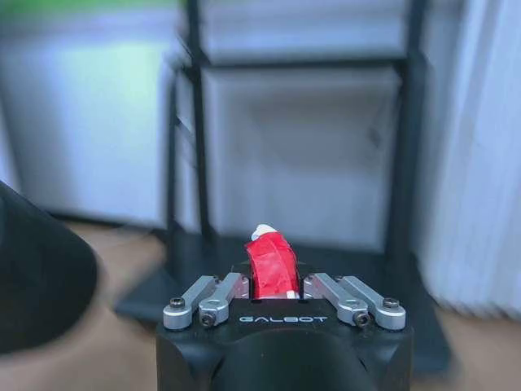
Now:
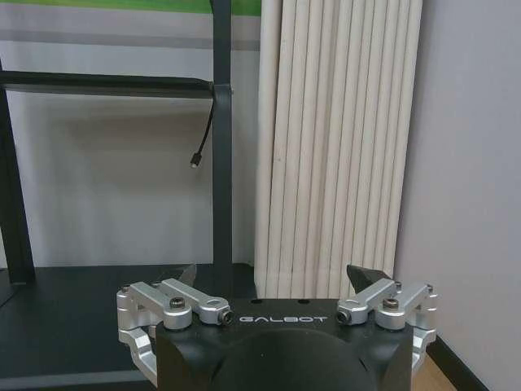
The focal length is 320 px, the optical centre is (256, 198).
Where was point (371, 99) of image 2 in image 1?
out of view
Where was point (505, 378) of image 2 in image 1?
out of view
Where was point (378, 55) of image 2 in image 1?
out of view
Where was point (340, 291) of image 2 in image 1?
out of view
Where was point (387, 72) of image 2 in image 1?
out of view
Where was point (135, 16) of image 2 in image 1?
out of view
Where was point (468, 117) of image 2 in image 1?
out of view
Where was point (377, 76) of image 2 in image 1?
out of view
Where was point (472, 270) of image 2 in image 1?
out of view
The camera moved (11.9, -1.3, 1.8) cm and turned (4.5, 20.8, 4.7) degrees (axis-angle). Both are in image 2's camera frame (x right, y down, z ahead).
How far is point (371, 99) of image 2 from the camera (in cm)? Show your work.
Match in image 1: out of view, so can't triangulate
Depth by eye ≈ 75.0 cm
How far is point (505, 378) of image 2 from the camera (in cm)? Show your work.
Match in image 1: out of view, so can't triangulate
Depth by eye ≈ 55.4 cm
